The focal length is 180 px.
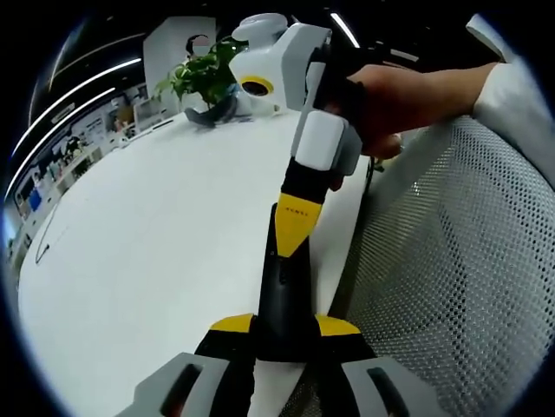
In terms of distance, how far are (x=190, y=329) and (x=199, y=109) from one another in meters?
0.65

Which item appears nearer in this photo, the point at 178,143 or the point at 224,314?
the point at 224,314

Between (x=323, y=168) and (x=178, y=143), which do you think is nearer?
(x=323, y=168)

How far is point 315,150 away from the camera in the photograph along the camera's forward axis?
0.287 ft

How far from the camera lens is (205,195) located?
0.23 meters

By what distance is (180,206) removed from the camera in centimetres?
21.4

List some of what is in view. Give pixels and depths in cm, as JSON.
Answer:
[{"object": "potted green plant", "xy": [201, 78], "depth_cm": 41.0}, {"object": "broad white table", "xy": [156, 234], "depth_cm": 18.0}]

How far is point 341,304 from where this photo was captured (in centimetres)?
13.3

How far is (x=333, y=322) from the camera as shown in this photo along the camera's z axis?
0.287 ft

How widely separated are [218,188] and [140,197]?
157 mm

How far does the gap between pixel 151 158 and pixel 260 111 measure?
14.20 inches

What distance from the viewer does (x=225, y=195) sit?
0.23 meters

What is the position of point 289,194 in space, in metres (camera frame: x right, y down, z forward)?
(0.001, -0.016, 0.102)

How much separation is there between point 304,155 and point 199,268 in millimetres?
133

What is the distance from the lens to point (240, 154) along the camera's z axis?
1.024ft

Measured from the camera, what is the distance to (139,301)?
0.12 meters

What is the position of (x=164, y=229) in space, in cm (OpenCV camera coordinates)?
(-14.8, 0.8, 18.5)

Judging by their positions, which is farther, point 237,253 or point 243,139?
point 243,139
